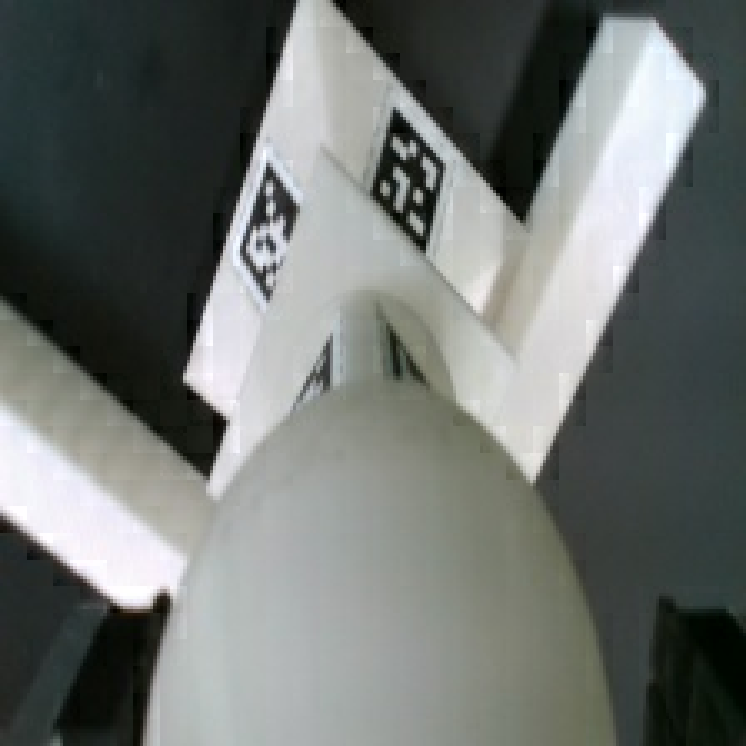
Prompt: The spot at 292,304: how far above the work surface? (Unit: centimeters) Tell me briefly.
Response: Its height is 6.4 centimeters.

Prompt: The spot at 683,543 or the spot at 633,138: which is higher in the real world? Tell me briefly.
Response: The spot at 633,138 is higher.

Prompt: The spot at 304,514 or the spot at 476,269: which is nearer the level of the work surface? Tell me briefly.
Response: The spot at 476,269 is lower.

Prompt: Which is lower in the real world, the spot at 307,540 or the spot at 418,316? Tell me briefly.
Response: The spot at 418,316 is lower.

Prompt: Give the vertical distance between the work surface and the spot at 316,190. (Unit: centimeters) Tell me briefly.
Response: It's 6.3 centimeters up.

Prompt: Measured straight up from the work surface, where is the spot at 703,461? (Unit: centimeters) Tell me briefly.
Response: Its height is 0.0 centimeters.

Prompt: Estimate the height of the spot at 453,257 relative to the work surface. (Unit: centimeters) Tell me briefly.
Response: It's 2.0 centimeters up.

